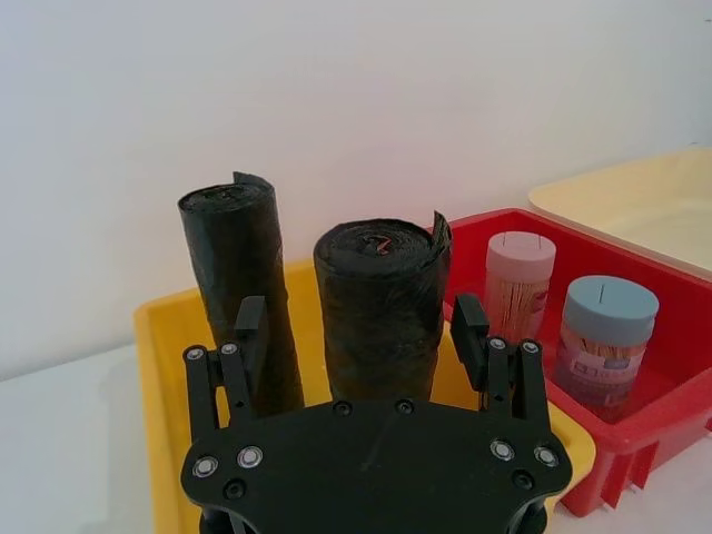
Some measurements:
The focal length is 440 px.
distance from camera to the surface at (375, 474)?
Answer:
Its depth is about 105 mm.
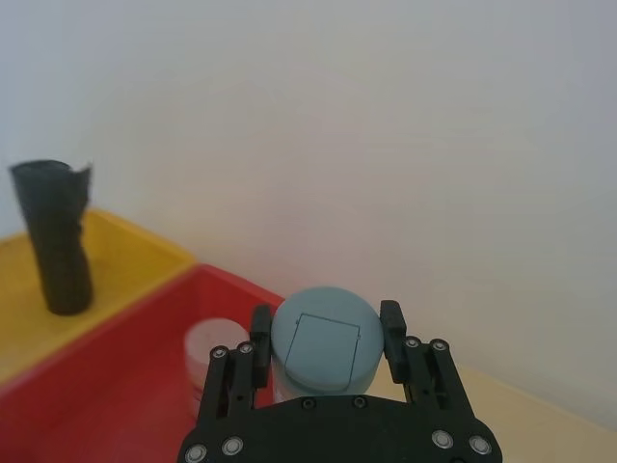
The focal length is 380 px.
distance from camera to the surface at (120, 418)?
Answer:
Its depth is about 288 mm.
